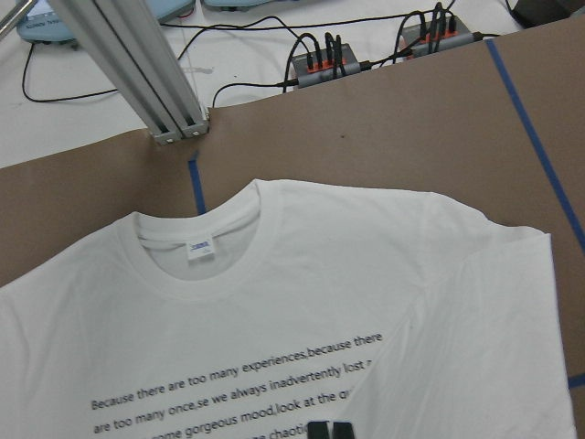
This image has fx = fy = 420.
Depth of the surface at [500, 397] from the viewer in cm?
40.2

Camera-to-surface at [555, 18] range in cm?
60.4

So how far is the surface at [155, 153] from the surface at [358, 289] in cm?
29.3

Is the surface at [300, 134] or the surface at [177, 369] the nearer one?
surface at [177, 369]

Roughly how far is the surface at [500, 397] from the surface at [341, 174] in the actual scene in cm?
28.0

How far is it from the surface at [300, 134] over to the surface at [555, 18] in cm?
42.1

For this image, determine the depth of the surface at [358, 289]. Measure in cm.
45.5

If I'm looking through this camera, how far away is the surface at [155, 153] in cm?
51.9

